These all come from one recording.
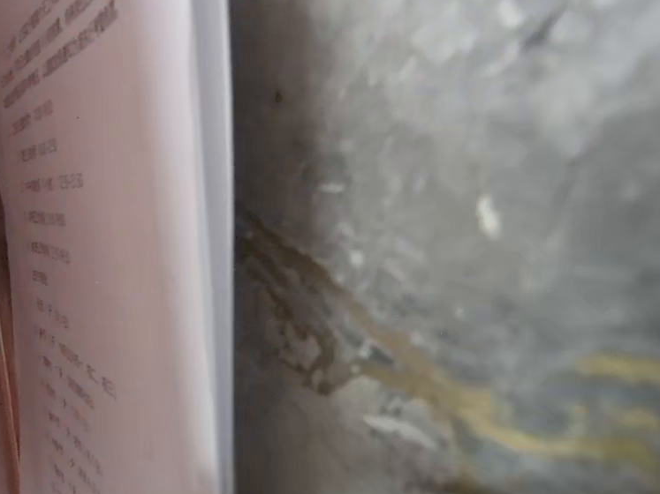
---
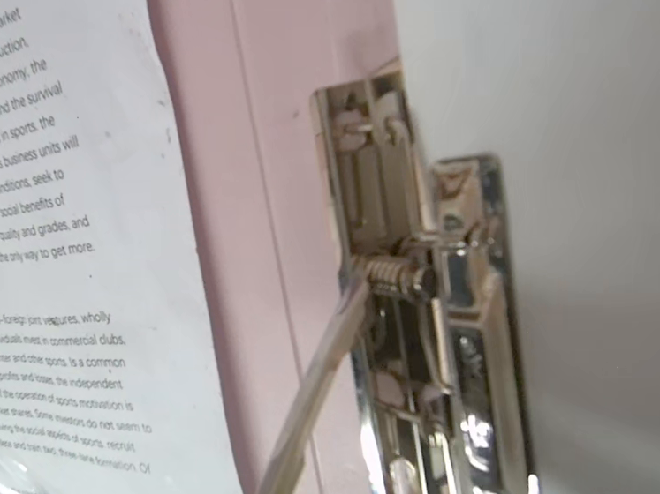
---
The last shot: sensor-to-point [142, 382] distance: 0.147 m.
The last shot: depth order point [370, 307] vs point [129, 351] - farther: Point [129, 351].
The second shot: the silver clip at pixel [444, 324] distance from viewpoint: 0.100 m.
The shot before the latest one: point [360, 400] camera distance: 0.072 m.
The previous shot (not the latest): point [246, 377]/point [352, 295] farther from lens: Point [246, 377].
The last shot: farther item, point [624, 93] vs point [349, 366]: Point [349, 366].
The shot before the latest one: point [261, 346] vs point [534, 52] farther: Point [261, 346].
